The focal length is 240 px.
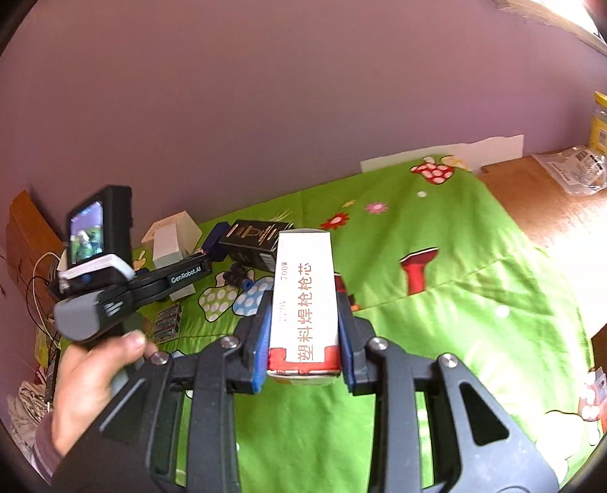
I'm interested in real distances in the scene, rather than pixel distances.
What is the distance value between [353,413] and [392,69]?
0.345 m

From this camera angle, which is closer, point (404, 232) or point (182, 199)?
point (404, 232)

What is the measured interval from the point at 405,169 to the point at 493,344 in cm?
24.1

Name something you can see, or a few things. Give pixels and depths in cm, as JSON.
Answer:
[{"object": "cloth", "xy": [456, 342], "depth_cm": 12.8}]

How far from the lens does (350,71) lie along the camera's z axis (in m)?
0.224

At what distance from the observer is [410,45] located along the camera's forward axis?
0.188 meters

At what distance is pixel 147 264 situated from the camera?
381mm

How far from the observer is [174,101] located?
248 millimetres

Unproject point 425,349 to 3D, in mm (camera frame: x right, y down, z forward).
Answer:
(82, 71, 136)

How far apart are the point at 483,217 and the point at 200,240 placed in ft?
1.255

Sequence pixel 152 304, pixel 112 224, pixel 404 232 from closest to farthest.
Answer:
pixel 112 224, pixel 404 232, pixel 152 304

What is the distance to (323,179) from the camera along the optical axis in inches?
13.09

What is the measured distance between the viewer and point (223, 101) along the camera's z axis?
0.255m

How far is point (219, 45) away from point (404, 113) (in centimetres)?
25.4

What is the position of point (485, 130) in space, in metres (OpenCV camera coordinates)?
(0.275, -0.171, 0.247)

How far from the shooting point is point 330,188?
1.035ft

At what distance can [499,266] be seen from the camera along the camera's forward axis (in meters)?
0.143

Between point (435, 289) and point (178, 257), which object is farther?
point (178, 257)
